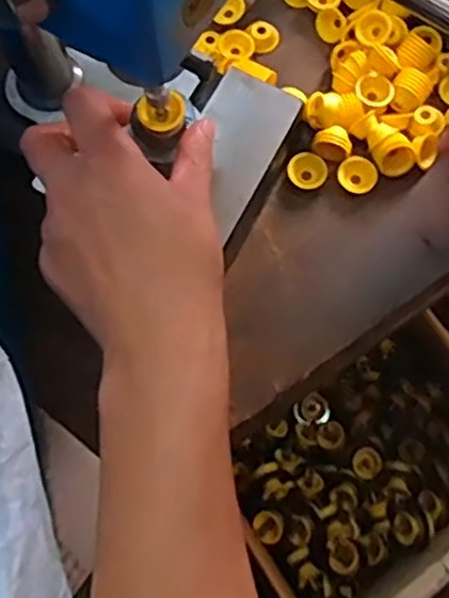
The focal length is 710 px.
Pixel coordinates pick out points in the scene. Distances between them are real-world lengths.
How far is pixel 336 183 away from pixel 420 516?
334 mm

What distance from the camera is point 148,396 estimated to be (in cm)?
28.7

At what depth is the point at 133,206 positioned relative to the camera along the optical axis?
0.306 metres

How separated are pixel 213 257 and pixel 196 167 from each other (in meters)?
0.057

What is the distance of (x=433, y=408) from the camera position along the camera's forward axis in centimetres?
68.9

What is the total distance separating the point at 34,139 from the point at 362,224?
0.205 metres

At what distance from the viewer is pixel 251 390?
427 millimetres

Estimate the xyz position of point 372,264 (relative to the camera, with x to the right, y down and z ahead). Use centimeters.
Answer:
(9.1, -2.2, 43.8)

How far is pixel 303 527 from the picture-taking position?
2.087 ft

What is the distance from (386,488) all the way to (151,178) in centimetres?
44.4

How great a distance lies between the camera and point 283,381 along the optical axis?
0.428m

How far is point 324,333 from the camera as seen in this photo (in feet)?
1.415

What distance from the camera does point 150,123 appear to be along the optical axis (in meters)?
0.363

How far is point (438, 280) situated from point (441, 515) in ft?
0.969

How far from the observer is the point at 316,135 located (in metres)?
0.441

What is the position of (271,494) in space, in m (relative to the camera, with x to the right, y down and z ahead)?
(0.041, 0.156, 0.648)

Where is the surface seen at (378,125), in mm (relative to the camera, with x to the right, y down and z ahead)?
(98, -111, 440)
